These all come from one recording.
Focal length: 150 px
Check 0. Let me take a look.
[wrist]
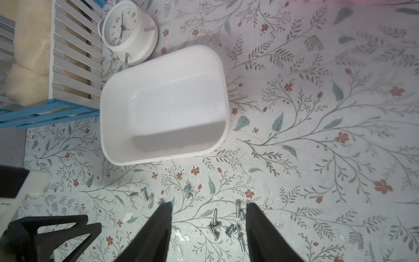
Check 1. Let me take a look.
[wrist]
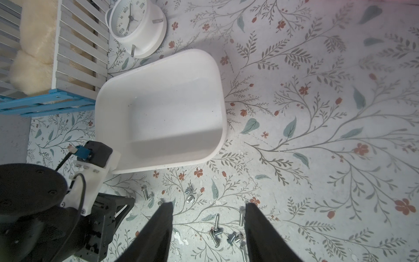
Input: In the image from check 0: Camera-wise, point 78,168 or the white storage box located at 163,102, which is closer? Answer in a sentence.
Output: Weighing point 78,168 against the white storage box located at 163,102 for camera distance, the nearer is the white storage box located at 163,102.
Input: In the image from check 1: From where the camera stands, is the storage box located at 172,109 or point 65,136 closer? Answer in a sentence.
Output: Checking the storage box located at 172,109 against point 65,136, the one with less depth is the storage box located at 172,109.
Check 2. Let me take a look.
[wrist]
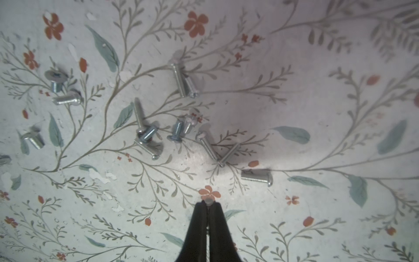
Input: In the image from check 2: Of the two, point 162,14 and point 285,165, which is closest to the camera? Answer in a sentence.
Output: Between point 162,14 and point 285,165, the one closer to the camera is point 162,14.
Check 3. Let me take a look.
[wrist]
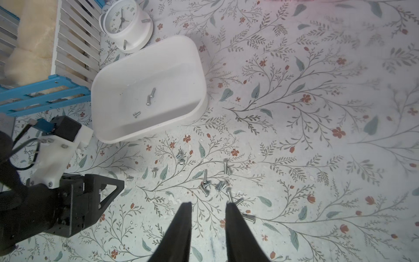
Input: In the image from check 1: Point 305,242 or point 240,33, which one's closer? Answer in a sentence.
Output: Of point 240,33 and point 305,242, nearest the camera position is point 305,242.
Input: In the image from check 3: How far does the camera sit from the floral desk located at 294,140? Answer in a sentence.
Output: The floral desk located at 294,140 sits 0.269 m from the camera.
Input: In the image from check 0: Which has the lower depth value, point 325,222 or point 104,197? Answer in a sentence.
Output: In the comparison between point 325,222 and point 104,197, the closer to the camera is point 325,222.
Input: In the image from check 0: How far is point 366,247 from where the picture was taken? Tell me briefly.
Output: From the lens, point 366,247 is about 0.203 m away.
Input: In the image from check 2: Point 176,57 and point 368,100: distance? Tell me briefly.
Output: As the crow flies, point 176,57 to point 368,100 is 0.126 m.
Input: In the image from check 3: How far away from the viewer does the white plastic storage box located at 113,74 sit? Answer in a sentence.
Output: Along the camera's viewing axis, the white plastic storage box located at 113,74 is 0.332 m out.
